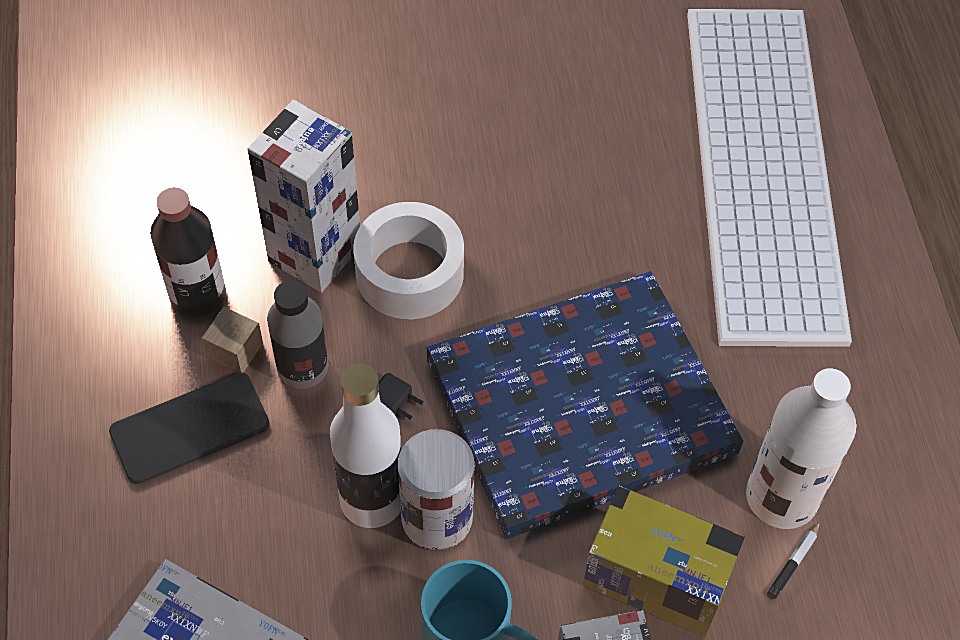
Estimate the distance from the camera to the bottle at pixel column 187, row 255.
That's 1.44 metres.
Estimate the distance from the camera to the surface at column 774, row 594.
I'd estimate 1.38 metres.
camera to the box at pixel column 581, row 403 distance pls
1.46 metres from the camera.
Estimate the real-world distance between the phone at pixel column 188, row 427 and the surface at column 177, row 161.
About 0.32 metres apart.
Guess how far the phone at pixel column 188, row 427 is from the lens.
That's 1.46 metres.
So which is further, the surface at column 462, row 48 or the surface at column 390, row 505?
It's the surface at column 462, row 48.
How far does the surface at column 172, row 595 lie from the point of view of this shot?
Approximately 1.36 metres.
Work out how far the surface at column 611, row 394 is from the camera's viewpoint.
I'd say 1.46 metres.
